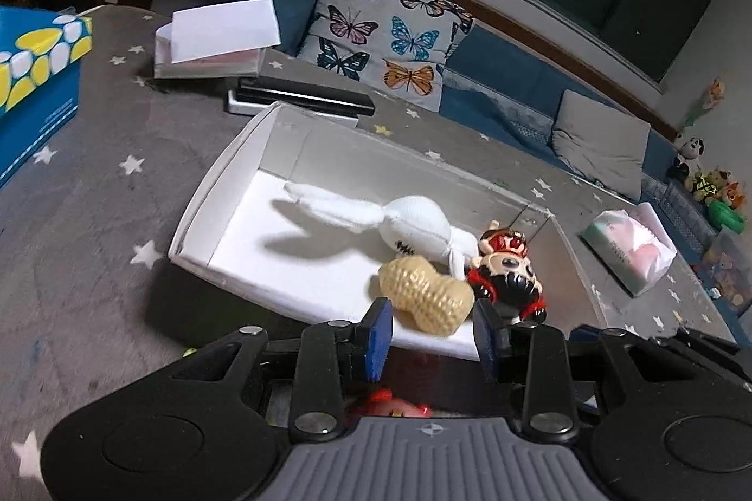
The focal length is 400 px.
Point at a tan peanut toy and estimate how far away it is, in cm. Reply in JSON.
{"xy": [425, 298], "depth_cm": 26.7}
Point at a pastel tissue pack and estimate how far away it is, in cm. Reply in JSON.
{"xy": [629, 246], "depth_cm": 49.2}
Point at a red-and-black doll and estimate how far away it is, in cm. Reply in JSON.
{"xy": [507, 268], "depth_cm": 30.8}
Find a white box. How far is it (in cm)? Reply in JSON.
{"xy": [235, 166], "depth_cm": 23.8}
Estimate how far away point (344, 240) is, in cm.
31.9
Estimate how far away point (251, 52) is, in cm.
37.0
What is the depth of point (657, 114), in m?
2.724
